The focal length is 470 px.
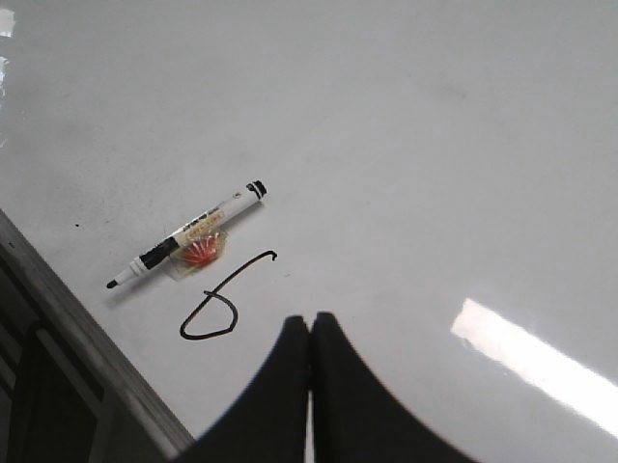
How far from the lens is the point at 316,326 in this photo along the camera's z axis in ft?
0.355

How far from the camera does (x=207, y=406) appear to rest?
1.015 feet

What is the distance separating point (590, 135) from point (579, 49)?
0.101 metres

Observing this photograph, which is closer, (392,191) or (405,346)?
(405,346)

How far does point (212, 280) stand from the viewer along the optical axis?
0.366 meters

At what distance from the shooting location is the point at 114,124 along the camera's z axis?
1.623 ft

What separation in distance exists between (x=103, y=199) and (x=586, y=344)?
39.9 centimetres

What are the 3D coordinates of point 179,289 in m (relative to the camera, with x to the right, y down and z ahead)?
(-0.103, 0.053, 0.366)

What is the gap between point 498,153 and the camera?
37.7cm

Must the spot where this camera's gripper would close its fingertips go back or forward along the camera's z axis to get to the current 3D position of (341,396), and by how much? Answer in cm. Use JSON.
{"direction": "back", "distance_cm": 4.0}

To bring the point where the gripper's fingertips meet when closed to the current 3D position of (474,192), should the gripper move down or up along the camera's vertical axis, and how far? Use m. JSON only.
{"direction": "up", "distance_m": 0.054}

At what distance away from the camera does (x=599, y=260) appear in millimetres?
312

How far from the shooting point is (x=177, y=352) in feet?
1.100

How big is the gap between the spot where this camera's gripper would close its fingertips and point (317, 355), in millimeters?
27

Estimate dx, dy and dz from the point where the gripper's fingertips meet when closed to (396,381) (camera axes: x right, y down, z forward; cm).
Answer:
(5.1, 6.8, 17.8)

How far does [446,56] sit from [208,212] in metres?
0.268

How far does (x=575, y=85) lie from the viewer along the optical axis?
0.398m

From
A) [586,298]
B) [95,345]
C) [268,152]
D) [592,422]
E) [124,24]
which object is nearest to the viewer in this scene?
[592,422]

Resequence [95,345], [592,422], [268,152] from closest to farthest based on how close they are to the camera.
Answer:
[592,422] → [95,345] → [268,152]

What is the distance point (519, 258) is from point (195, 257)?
238 millimetres

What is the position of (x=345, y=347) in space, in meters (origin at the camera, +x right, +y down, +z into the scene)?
(0.006, 0.025, 0.095)

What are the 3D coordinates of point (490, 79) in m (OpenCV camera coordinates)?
(0.157, -0.126, 0.422)

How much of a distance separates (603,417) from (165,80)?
1.592 ft

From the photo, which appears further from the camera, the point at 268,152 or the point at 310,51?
the point at 310,51

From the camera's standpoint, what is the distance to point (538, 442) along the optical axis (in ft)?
0.861

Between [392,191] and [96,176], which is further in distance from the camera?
[96,176]

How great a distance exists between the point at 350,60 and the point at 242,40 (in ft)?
0.432
